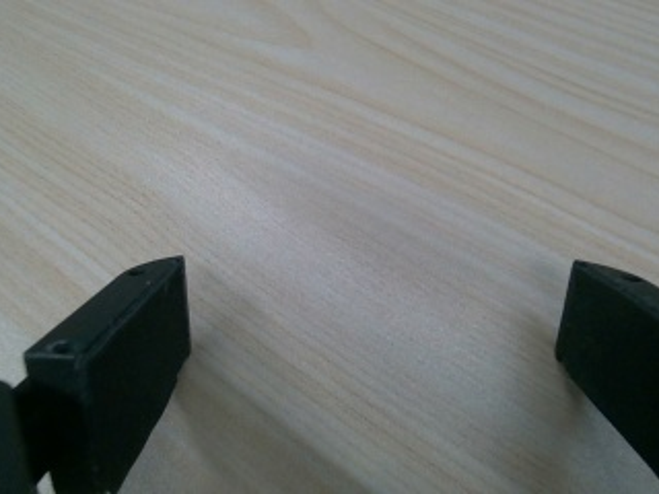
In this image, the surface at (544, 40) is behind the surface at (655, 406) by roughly 4 inches.
